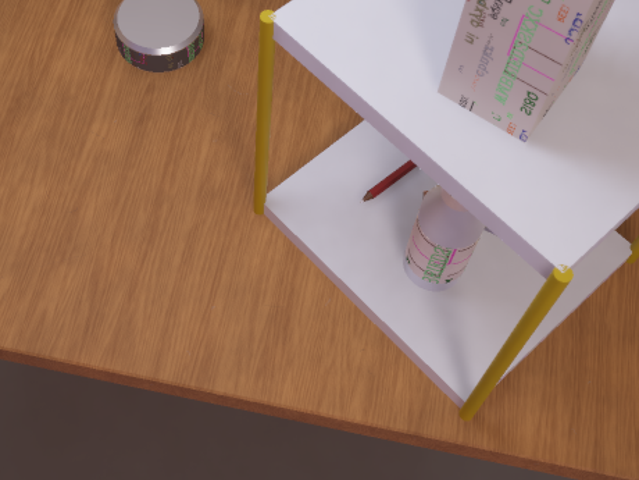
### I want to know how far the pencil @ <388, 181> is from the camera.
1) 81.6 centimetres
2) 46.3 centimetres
1

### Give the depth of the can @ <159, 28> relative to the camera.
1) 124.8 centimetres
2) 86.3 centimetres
2

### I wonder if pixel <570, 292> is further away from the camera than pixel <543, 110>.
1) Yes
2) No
1

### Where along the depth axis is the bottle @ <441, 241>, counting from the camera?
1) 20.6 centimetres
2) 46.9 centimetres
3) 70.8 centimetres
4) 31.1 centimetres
3

